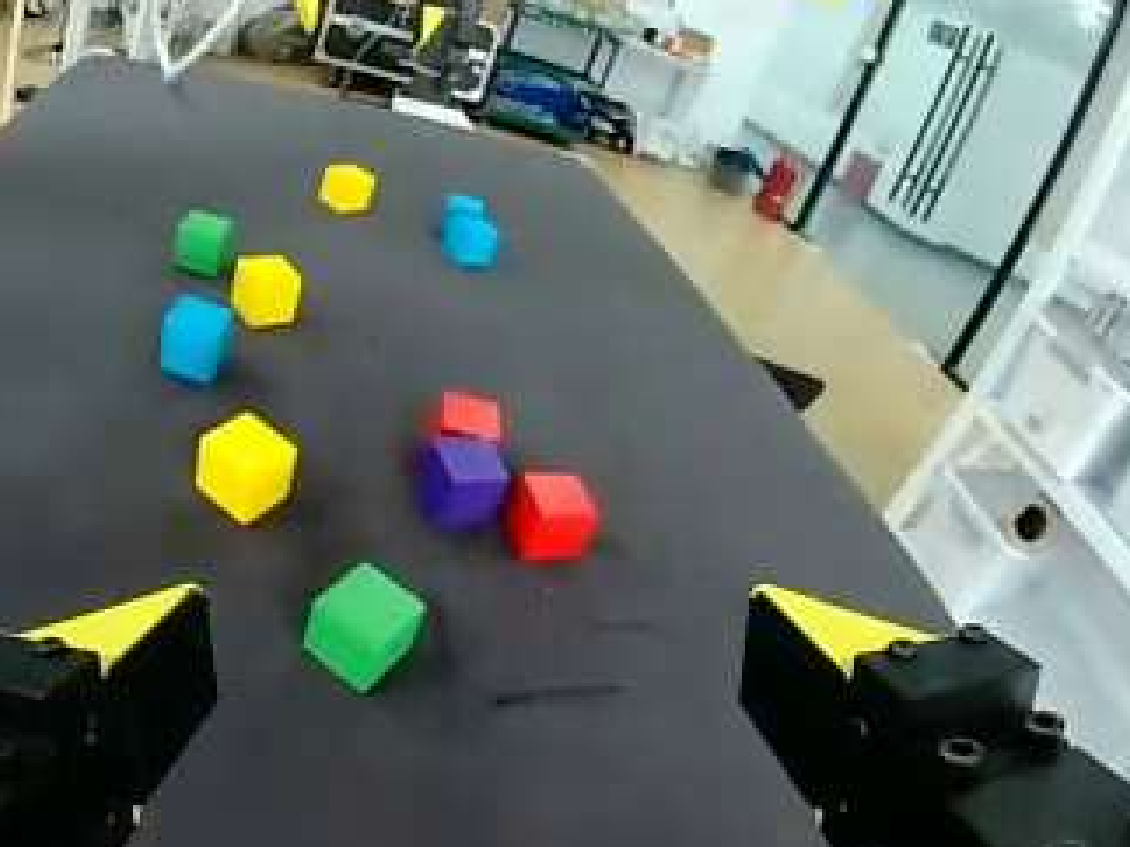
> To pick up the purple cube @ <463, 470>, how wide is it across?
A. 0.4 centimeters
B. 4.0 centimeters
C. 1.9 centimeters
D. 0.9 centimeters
B
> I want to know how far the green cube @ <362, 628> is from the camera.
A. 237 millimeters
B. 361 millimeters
A
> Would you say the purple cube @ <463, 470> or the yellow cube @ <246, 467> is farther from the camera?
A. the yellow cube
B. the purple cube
B
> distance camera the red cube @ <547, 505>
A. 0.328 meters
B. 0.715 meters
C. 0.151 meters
A
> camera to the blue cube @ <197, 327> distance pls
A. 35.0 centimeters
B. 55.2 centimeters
A
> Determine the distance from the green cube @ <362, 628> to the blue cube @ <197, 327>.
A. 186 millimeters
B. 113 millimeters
A
